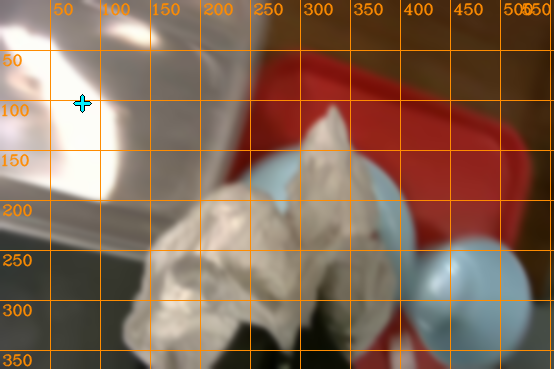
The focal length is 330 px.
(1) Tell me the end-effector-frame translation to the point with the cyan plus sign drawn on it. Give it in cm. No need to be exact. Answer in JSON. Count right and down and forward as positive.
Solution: {"right_cm": -17, "down_cm": -1, "forward_cm": 21}
